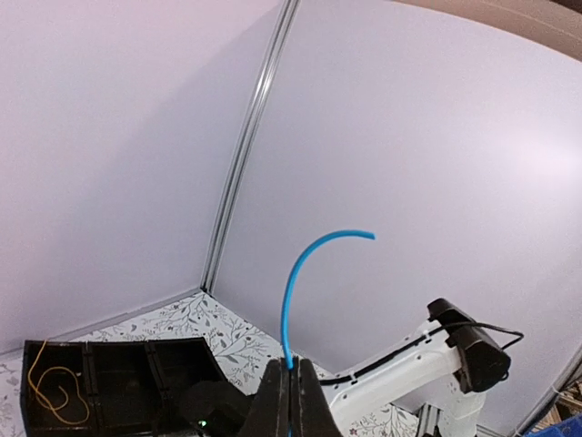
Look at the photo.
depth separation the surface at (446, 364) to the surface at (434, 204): 13.4 in
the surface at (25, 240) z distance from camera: 16.0 in
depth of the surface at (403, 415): 23.9 in
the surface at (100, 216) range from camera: 21.2 in
